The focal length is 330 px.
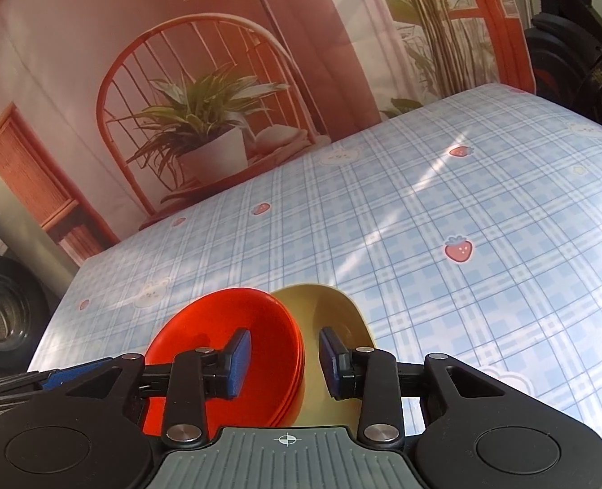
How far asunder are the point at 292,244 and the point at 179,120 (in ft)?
1.276

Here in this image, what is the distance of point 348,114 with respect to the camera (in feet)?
2.045

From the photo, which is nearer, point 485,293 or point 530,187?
point 485,293

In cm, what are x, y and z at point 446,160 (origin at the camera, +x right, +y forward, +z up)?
(17.1, 35.9, 9.8)

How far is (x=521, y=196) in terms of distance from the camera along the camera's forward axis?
270 millimetres

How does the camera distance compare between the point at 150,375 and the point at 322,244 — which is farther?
the point at 322,244

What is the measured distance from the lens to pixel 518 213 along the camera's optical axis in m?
0.258

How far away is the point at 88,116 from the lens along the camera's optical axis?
0.543 m

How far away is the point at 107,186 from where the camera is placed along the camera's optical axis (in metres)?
0.649

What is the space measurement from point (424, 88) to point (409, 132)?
0.733 ft

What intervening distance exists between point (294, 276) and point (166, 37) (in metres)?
0.485

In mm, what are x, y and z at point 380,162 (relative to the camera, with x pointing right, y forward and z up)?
(102, 415, 105)

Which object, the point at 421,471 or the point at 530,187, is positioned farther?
the point at 530,187

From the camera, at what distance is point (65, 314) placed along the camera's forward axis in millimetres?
502

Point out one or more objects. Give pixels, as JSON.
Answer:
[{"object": "yellow plate", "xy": [335, 323]}]

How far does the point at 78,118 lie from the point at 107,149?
0.098 meters

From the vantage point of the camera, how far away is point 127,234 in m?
0.729

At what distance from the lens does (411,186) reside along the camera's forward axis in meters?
0.351
